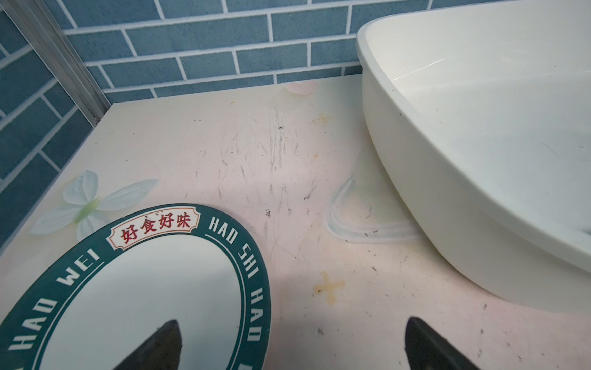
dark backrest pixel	Dark backrest not found.
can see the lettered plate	1.
